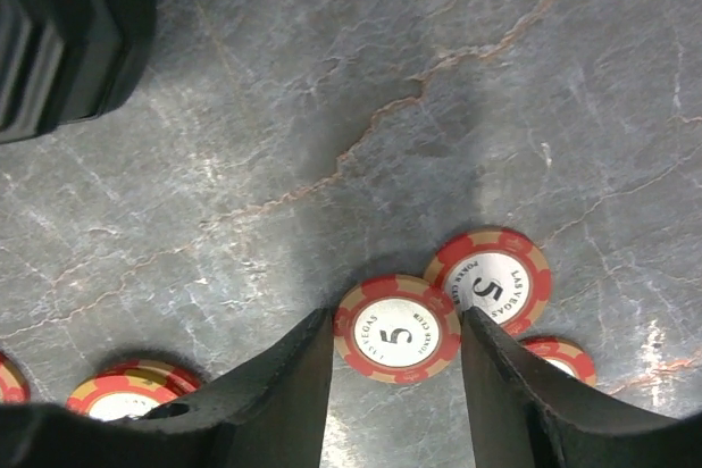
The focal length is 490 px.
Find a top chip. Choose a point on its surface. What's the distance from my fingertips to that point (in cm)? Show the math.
Where the fingertips would meet: at (395, 317), depth ≈ 15.0 cm
Top chip: at (489, 266), depth ≈ 14.5 cm
Forward = object depth − fingertip depth = 14.5 − 15.0 = -0.5 cm
Right of the fingertips ≈ 2.8 cm
Down from the fingertips ≈ -1.5 cm
Distance = √(forward² + right² + down²) = √((-0.5)² + 2.8² + (-1.5)²) = 3.2 cm
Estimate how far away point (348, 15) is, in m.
0.115
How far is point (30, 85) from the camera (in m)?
0.071
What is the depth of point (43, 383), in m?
0.157
